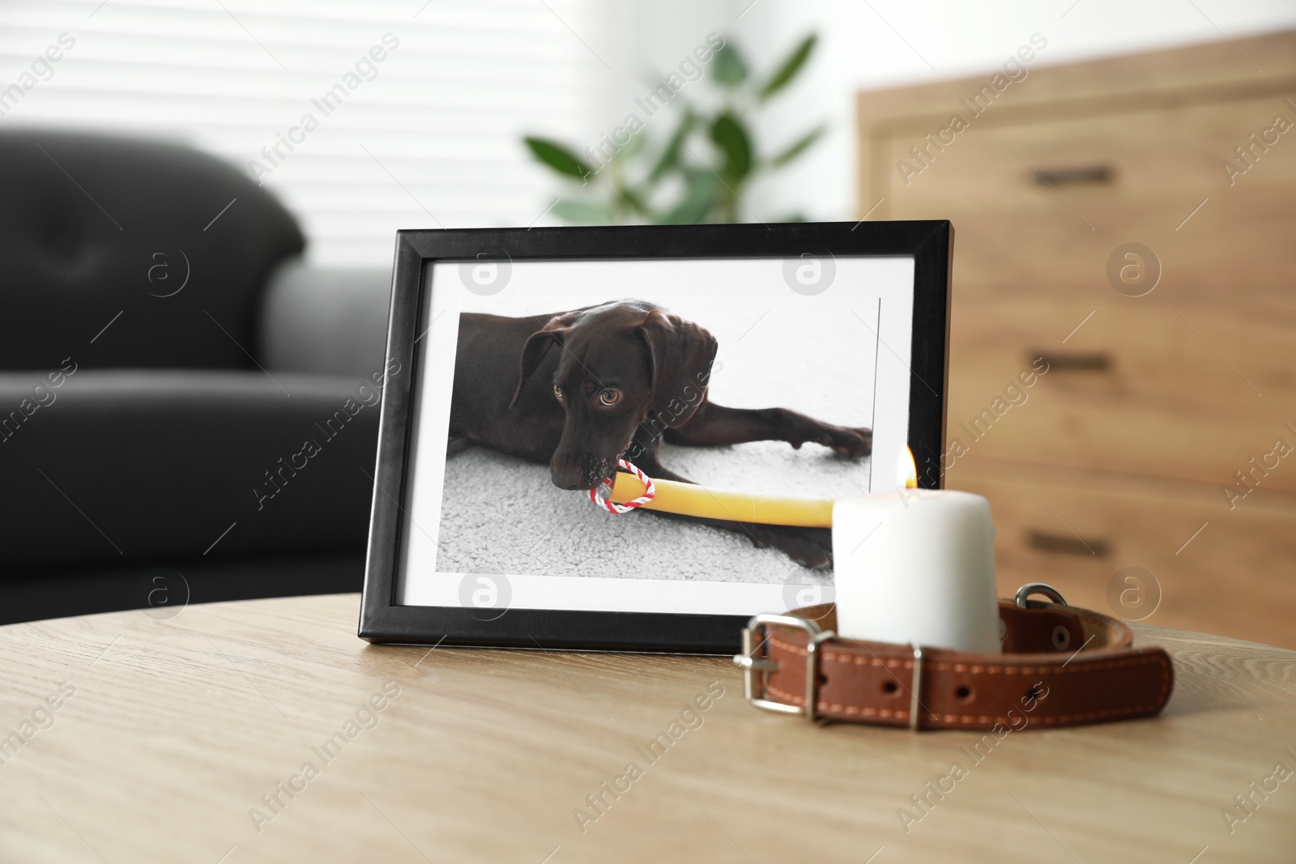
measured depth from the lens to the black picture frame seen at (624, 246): 619 millimeters
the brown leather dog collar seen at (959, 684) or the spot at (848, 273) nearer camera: The brown leather dog collar seen at (959, 684)
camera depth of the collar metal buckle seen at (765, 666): 492 millimeters
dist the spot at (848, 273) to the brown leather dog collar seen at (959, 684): 190 millimeters
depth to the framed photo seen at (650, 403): 599 millimeters
